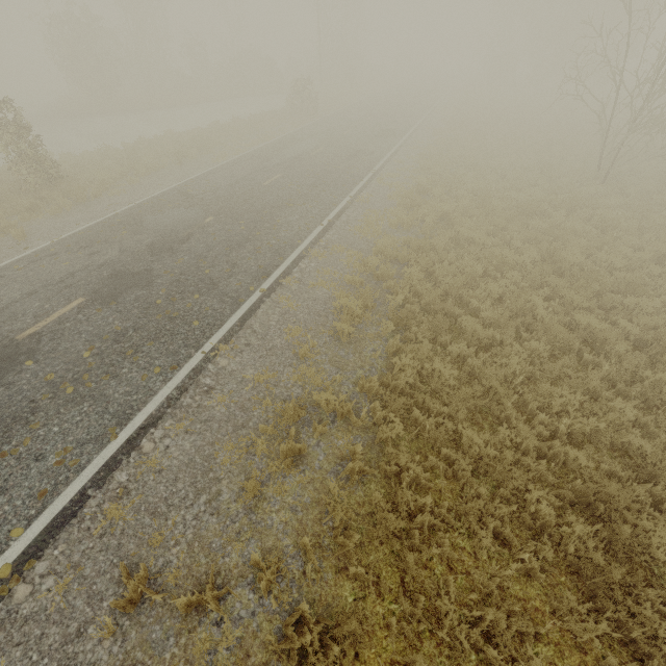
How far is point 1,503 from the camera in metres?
4.60

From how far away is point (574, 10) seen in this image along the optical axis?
34.6m

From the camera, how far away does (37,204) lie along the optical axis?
1219cm

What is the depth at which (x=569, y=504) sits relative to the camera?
199 inches

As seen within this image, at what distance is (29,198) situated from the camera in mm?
12891

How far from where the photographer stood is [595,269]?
31.4 ft

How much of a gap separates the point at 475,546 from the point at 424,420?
1915 millimetres

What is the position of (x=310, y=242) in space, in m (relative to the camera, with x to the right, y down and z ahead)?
(-0.71, -2.85, 10.55)

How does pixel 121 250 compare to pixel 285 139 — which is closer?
pixel 121 250

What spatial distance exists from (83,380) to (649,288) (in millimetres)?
13301

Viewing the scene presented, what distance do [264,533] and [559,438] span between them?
510 cm

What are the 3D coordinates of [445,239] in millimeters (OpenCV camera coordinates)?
(3637, -3000, 10727)

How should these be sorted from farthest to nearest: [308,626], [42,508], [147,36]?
[147,36] > [42,508] > [308,626]

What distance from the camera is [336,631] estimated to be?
12.2 ft

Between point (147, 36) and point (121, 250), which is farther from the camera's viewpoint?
point (147, 36)

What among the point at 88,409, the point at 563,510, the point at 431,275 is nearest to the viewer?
the point at 563,510

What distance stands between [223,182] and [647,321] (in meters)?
14.9

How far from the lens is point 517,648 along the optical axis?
3883 mm

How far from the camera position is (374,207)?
515 inches

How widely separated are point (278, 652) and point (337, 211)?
11.9 meters

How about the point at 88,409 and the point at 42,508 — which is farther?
the point at 88,409

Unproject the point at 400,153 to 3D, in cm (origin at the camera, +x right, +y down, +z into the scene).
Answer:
(381, -1020, 1892)

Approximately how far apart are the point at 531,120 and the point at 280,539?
108 feet
